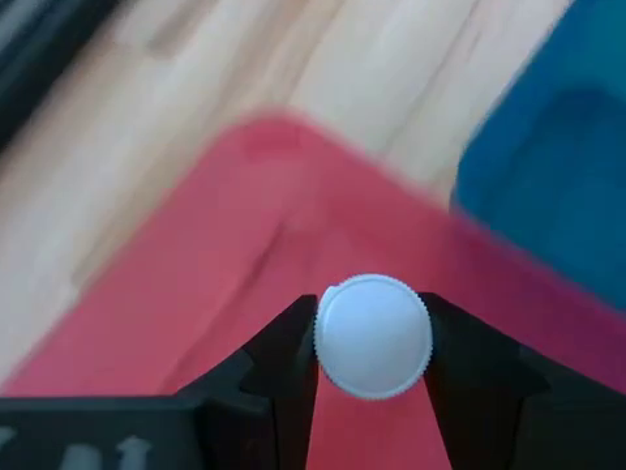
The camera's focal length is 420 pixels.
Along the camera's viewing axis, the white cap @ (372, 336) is 90 millimetres out.
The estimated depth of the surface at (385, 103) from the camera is 199 millimetres.
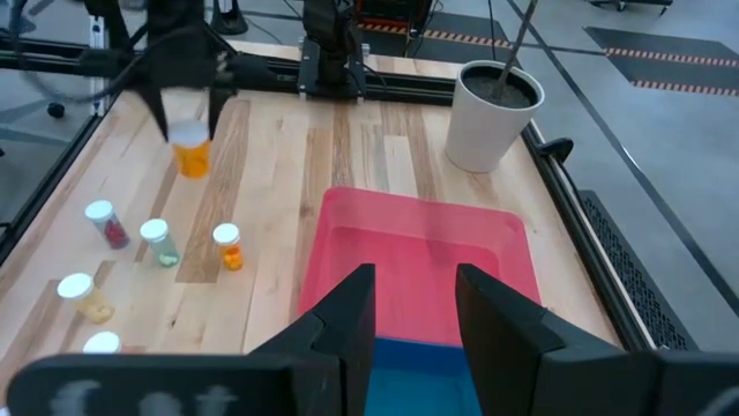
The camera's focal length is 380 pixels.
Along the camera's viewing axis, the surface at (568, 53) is 3437 millimetres out.
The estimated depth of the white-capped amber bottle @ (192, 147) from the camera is 448 millimetres.
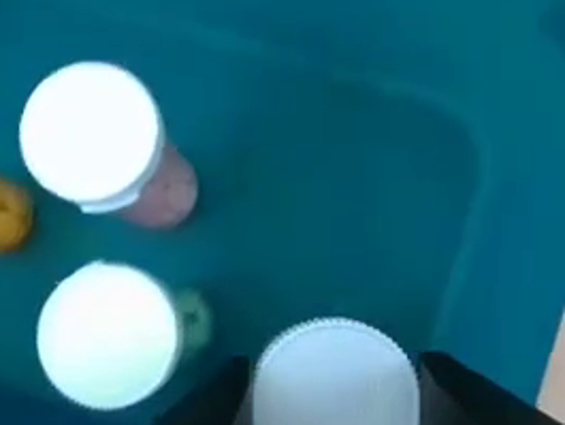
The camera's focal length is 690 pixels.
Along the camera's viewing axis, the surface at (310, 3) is 165 millimetres out.
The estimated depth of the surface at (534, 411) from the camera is 82 millimetres.
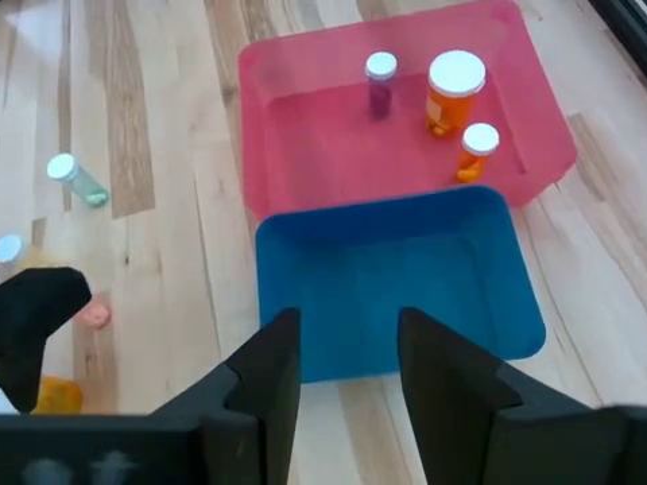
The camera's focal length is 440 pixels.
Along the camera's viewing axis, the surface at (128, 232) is 420 millimetres out.
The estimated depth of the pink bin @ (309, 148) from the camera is 450 millimetres.
